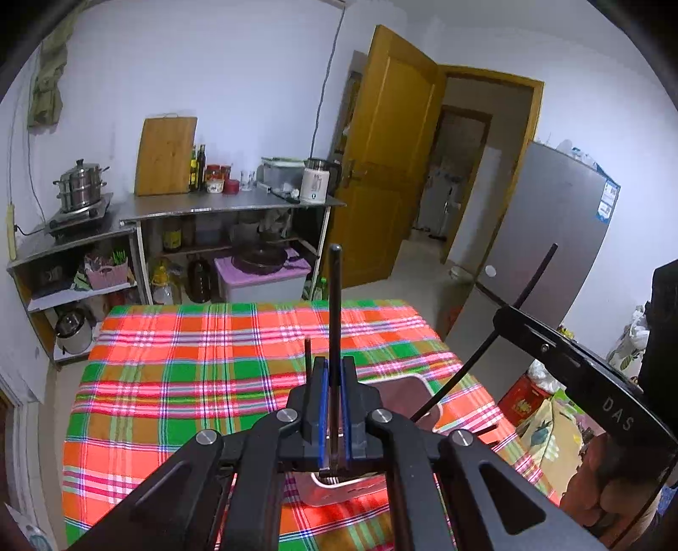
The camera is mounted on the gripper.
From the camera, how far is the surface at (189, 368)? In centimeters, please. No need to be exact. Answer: I'd say 36 cm.
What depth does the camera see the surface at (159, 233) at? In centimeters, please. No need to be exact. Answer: It's about 115 cm away.
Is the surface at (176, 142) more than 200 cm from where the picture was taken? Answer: no
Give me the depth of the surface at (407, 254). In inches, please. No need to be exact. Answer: About 118 in from the camera.
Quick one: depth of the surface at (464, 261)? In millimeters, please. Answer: Around 2853 mm.
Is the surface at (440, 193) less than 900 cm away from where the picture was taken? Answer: yes
